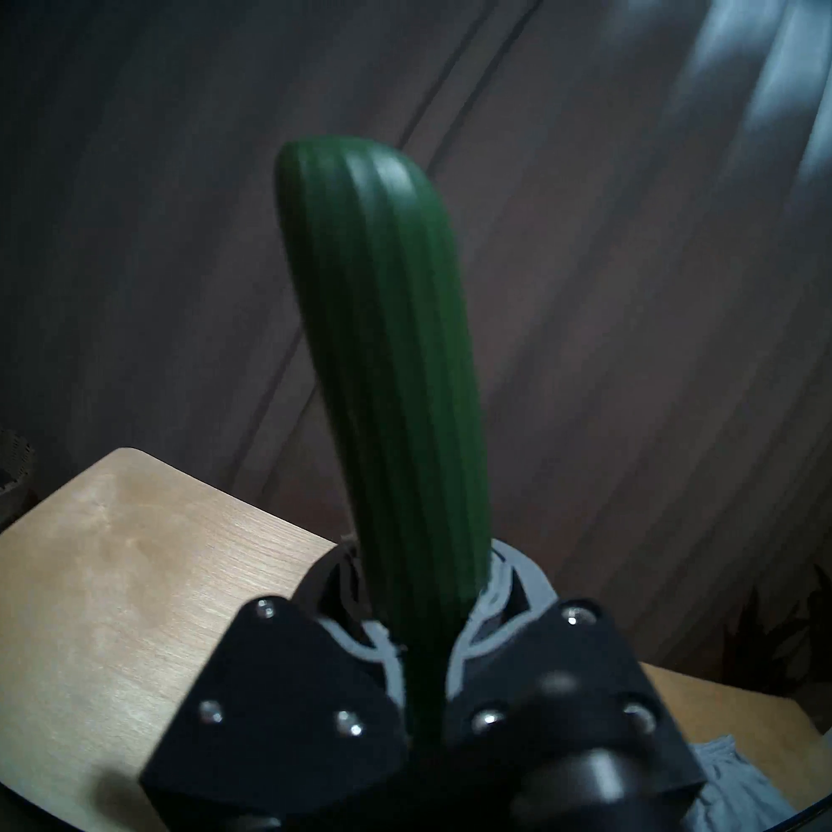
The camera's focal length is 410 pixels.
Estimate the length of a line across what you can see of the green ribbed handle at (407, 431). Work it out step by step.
Actual size ≈ 2.8 cm
Opposite edges: (337, 449), (479, 414)
Size in pixels = √((479 − 337)² + (449 − 414)²) = 146 px
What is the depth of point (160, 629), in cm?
23.3
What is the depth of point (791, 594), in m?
1.181
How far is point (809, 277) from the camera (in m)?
0.986
